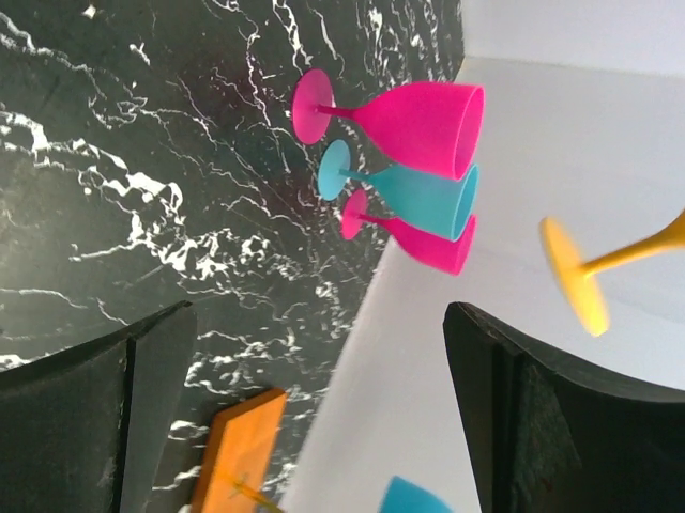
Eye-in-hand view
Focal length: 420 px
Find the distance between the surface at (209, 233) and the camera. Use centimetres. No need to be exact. 36cm.
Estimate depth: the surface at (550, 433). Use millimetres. 79mm.
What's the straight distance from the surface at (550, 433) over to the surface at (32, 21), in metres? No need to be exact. 0.27m.
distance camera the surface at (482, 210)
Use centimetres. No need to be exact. 78cm.
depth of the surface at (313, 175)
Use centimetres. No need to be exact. 48cm.
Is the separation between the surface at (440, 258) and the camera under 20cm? No.
